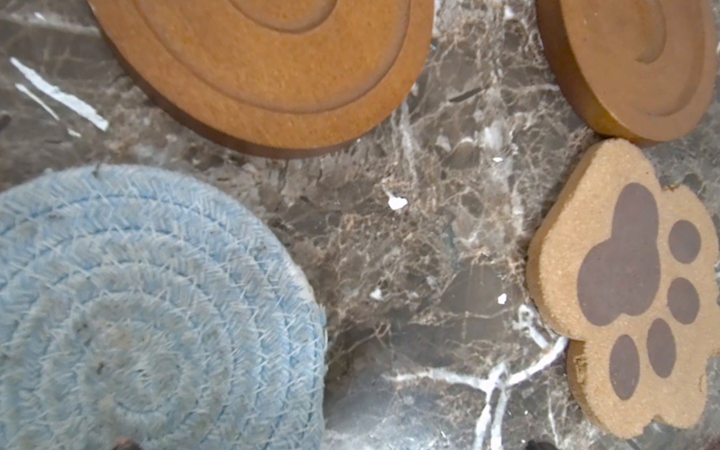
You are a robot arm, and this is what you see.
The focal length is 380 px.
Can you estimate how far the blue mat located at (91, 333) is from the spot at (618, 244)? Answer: Around 198 mm.
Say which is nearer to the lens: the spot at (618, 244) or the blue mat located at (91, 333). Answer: The blue mat located at (91, 333).
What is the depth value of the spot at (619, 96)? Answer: Around 176 mm.
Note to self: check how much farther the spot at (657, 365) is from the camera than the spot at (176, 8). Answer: Around 70 mm.
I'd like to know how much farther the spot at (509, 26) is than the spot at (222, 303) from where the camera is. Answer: Around 65 mm.
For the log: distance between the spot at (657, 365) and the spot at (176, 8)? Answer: Around 226 mm.
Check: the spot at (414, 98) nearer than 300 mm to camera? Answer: Yes.
